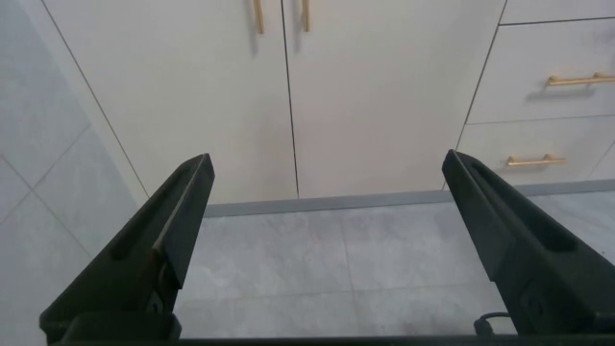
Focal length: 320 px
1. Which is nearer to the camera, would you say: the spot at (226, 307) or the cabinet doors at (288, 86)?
cabinet doors at (288, 86)
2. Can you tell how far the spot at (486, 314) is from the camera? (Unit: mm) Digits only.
749
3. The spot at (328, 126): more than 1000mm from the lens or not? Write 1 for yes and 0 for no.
0
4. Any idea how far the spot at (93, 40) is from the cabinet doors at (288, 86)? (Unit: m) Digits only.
0.372
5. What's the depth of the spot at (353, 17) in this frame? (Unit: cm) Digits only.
56.9
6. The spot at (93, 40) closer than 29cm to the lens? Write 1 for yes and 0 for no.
0
